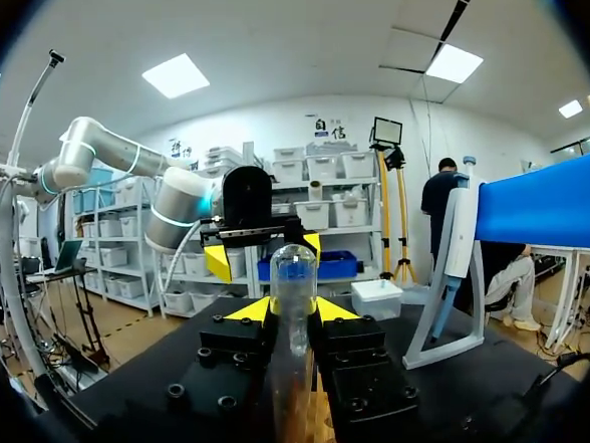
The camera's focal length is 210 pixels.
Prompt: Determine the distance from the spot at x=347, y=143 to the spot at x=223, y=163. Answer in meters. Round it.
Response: 1.4

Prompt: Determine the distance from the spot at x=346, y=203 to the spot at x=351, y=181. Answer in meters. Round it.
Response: 0.2

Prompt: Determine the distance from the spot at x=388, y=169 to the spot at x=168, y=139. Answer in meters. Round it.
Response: 3.0

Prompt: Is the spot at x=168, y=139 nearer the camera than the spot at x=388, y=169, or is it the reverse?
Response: spot at x=388, y=169

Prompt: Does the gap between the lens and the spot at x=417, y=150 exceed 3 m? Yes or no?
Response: No.

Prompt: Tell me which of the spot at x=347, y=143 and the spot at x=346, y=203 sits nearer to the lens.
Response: spot at x=346, y=203

